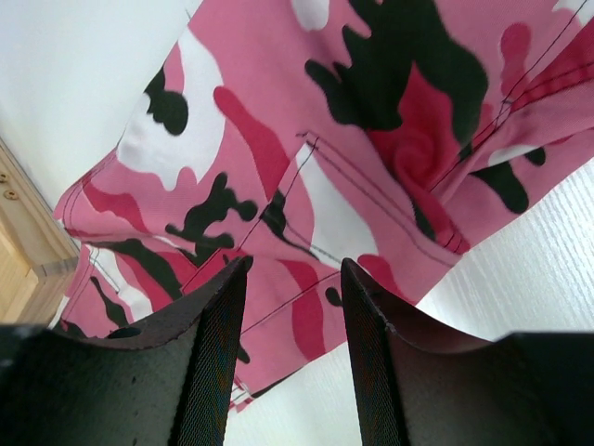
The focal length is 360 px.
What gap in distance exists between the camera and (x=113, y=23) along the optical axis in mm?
324

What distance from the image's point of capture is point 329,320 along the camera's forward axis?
256 millimetres

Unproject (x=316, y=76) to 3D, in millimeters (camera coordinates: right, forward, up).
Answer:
(10, 201, 81)

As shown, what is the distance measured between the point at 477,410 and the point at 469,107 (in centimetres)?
17.4

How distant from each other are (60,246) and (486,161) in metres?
0.391

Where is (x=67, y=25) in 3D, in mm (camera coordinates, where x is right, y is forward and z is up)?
(-225, 350, 191)

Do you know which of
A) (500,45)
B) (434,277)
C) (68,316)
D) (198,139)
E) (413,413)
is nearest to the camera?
(413,413)

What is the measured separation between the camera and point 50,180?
0.388m

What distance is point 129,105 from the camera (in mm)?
328

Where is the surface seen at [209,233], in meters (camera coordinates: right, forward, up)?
(-0.061, 0.247, -0.008)

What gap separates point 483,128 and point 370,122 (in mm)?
59

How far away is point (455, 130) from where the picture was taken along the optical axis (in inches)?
7.47

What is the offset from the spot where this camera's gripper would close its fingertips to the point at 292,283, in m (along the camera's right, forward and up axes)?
(-0.001, 0.116, -0.027)

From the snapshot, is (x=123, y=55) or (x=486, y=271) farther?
(x=123, y=55)

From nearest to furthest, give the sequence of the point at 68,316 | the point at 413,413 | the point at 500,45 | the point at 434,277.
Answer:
the point at 413,413
the point at 500,45
the point at 434,277
the point at 68,316

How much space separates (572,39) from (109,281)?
391mm

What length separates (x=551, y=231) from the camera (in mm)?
209

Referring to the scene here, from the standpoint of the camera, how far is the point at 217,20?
0.220 meters

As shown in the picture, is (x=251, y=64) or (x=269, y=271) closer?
(x=251, y=64)

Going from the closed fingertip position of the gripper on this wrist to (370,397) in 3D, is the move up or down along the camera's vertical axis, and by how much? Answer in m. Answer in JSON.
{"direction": "down", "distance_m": 0.025}

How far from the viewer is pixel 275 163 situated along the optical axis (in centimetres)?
22.4

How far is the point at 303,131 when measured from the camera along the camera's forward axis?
0.689 feet

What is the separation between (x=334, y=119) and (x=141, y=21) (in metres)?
0.223

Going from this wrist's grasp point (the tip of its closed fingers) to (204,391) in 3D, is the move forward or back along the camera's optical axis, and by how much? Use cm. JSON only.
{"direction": "back", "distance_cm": 6.6}

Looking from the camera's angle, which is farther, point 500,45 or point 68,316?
point 68,316

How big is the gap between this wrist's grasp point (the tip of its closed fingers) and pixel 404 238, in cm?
7.8

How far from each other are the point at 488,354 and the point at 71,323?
45.1 cm
